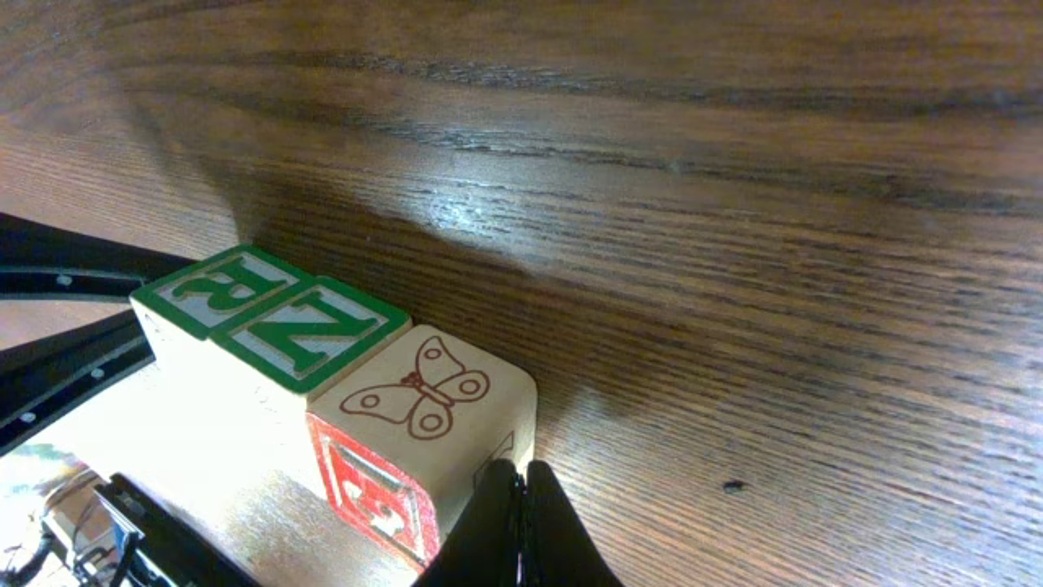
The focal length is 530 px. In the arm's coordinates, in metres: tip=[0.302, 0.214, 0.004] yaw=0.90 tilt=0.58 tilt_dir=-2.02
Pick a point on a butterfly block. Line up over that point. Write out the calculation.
Butterfly block: pixel (429, 414)
Spot straight below the gripper: (555, 435)
Error right in the image ≈ -0.014 m
Error up in the image ≈ 0.014 m
Image right, in the arm's axes = (cos(yaw), sin(yaw)) = (cos(0.90), sin(0.90)) = (0.622, 0.783)
Image up, in the arm's axes = (-sin(yaw), cos(yaw)) = (-0.783, 0.622)
Move = error right × image right + error up × image up = -0.014 × (0.622, 0.783) + 0.014 × (-0.783, 0.622) = (-0.020, -0.002) m
New position = tip + move = (0.302, 0.214) + (-0.020, -0.002) = (0.282, 0.212) m
Length of the move = √((-0.020)² + (-0.002)²) = 0.02010 m
Already lined up (within 0.02 m)? 0.02010 ≥ 0.02, so no
